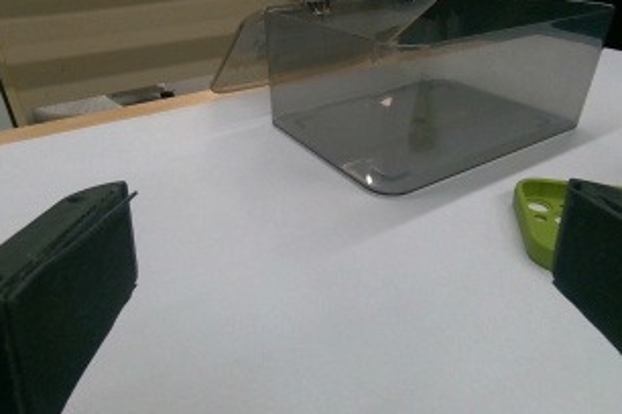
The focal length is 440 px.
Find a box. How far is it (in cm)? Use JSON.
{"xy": [427, 80], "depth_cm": 25.1}
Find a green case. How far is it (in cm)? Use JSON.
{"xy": [537, 195], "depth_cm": 27.5}
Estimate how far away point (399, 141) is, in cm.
26.3
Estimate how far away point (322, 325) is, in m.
0.193
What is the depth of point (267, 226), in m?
0.260
